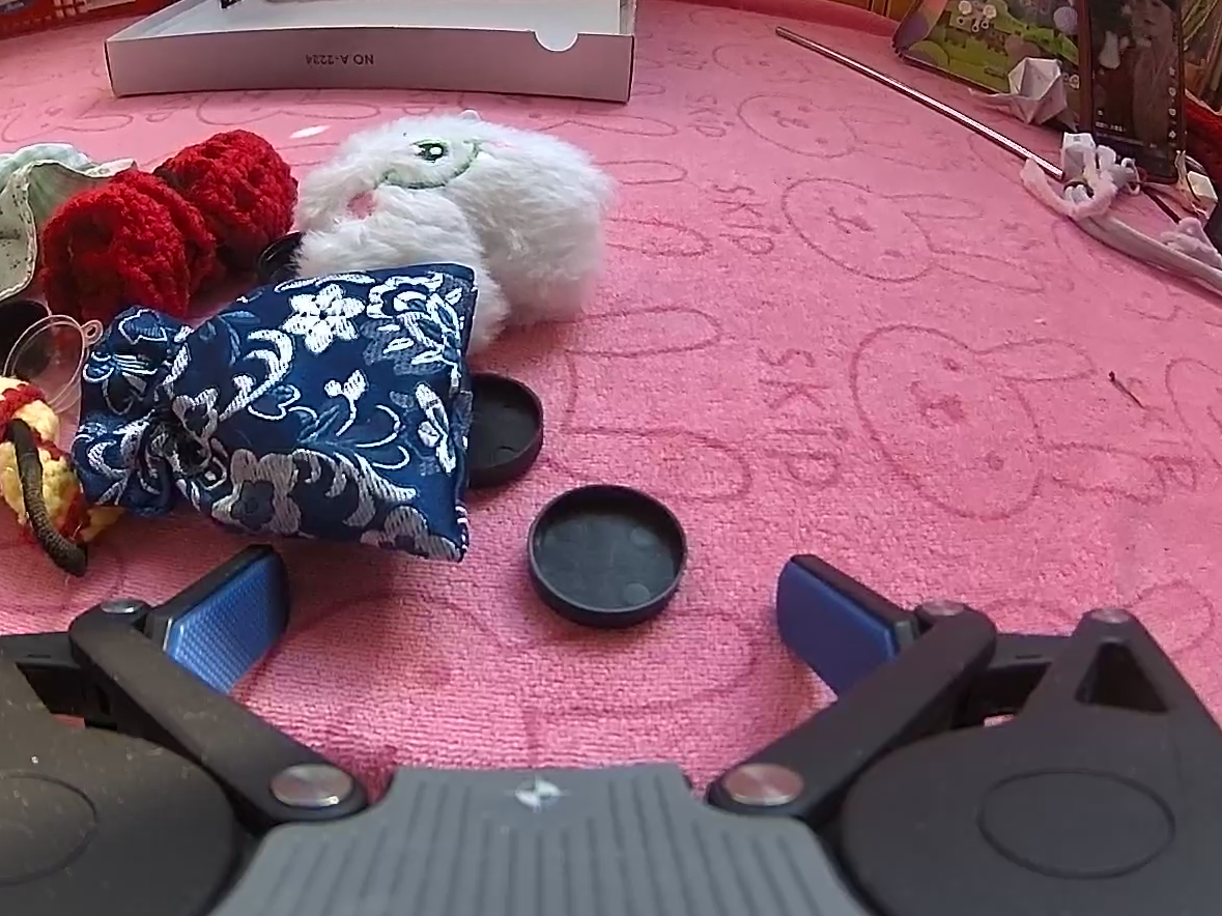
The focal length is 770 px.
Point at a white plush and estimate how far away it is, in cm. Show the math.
Pixel: (505, 202)
Endpoints: (329, 163), (596, 278)
Span in pixels = √((596 - 329)² + (278 - 163)²) = 291 px
Actual span ≈ 8.3 cm
Depth = focal length × actual span / span in pixels = 770 × 8.3 / 291 = 22.0 cm
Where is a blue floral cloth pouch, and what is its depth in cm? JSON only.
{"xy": [315, 407], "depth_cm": 15.0}
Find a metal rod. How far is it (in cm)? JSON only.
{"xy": [787, 33], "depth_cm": 49.6}
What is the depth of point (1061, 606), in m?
0.147
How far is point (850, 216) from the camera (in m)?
0.287
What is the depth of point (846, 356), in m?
0.218
